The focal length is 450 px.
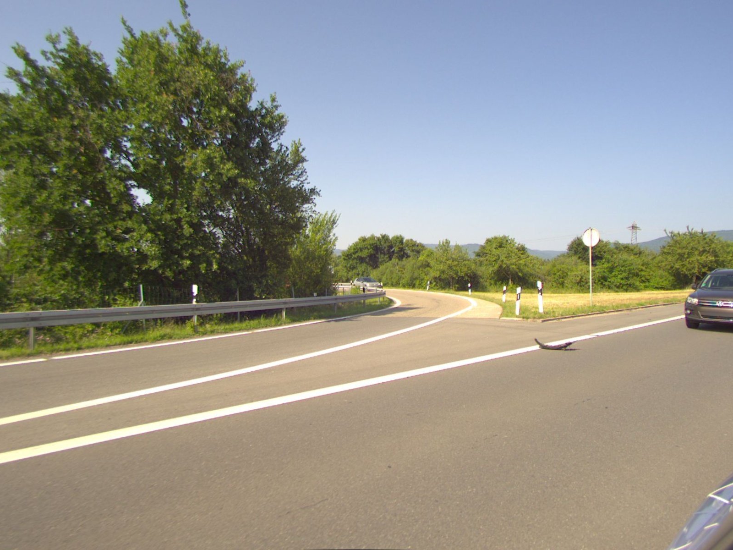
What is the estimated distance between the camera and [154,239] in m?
13.8

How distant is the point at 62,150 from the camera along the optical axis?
43.4ft

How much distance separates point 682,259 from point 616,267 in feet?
31.2

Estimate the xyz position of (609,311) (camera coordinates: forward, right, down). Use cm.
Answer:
(1785, 945, 136)

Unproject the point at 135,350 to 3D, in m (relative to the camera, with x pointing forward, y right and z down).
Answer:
(9.31, -4.77, 1.51)

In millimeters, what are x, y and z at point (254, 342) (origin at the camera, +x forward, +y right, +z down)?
(10388, -2558, 1493)

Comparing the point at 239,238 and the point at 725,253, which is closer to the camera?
the point at 239,238

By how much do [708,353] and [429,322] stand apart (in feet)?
23.5

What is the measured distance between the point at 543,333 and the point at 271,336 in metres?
6.77

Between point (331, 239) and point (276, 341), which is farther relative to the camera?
point (331, 239)

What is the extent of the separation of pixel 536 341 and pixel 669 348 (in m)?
2.48

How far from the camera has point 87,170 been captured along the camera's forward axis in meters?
15.3

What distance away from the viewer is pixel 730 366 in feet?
24.3

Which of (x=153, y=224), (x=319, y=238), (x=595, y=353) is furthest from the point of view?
(x=319, y=238)

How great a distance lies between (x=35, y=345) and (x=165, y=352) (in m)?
2.79

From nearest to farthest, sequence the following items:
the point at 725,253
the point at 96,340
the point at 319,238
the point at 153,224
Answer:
the point at 96,340 < the point at 153,224 < the point at 319,238 < the point at 725,253

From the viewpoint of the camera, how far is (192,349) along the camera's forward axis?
937 centimetres

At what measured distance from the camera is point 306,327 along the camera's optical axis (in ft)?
44.6

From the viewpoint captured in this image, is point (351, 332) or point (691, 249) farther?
point (691, 249)

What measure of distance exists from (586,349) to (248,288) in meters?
11.4

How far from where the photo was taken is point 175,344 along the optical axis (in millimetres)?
10361

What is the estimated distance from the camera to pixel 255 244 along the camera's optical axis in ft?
58.9

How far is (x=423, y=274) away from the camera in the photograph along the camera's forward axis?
65134 millimetres
